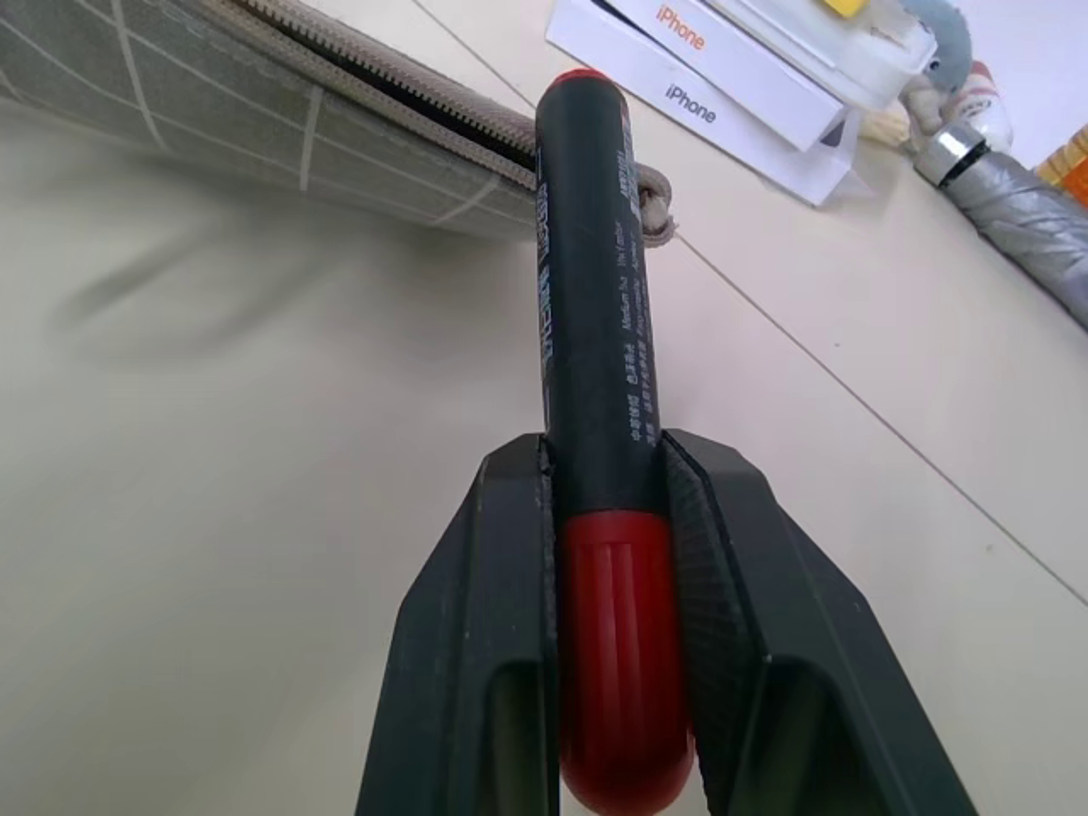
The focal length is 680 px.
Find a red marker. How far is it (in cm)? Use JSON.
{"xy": [624, 730], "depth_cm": 7.2}
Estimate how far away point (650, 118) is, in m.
0.357
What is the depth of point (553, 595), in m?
0.063
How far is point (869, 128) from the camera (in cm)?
44.0
